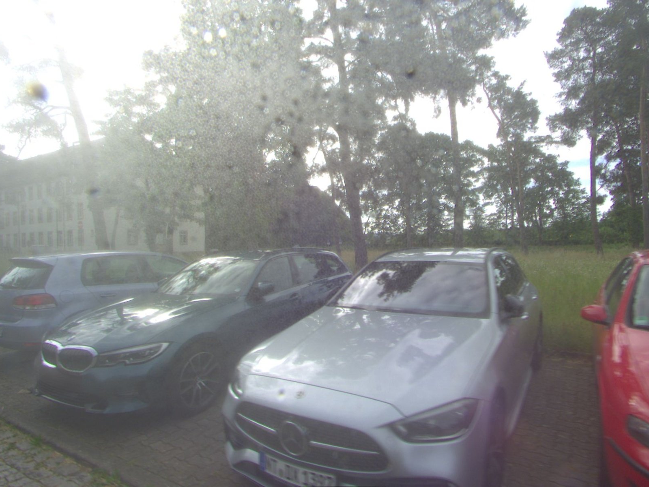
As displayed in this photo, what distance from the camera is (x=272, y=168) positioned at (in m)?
24.4

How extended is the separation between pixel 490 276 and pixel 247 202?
22.7 metres

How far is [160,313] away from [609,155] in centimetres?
5235

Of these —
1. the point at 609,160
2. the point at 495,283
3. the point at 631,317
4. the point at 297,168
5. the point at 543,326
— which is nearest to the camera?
the point at 631,317

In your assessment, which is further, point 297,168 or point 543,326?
point 297,168

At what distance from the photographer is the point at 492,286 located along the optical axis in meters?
3.27

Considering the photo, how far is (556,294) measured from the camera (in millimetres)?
8072

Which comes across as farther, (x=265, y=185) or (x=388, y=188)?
(x=388, y=188)

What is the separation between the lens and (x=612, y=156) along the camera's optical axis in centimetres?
4276

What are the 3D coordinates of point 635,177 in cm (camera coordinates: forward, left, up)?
(4361, -3490, 710)

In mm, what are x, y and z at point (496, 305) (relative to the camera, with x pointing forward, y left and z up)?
(3102, -1363, -472)

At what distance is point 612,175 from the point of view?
44.5 metres

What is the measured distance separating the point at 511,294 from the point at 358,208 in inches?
332

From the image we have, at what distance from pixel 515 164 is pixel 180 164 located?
1650 inches

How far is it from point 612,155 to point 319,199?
153ft

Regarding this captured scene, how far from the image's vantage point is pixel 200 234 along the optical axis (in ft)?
219

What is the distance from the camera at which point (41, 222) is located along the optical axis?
6353cm

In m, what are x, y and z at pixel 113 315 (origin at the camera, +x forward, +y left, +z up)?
(3.99, 2.08, -0.68)

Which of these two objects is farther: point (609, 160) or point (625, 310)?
point (609, 160)

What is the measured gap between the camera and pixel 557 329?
18.2 feet

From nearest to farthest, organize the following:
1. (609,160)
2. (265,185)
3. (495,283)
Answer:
(495,283)
(265,185)
(609,160)

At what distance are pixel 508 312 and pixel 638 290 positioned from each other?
3.01ft

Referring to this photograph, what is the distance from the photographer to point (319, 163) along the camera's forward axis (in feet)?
32.5
